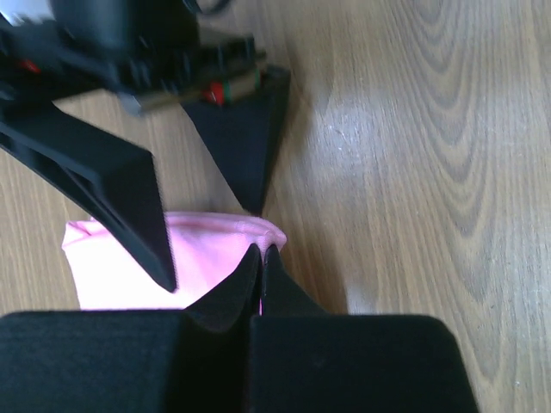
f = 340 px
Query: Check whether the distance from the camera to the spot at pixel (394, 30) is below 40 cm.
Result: Yes.
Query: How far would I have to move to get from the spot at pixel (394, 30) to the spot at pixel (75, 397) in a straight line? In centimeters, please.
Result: 21.6
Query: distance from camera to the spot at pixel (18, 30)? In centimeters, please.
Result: 13.4
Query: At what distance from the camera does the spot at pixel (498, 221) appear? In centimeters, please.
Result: 17.9
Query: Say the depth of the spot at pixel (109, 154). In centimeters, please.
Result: 11.2
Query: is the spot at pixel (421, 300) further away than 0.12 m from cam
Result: Yes.
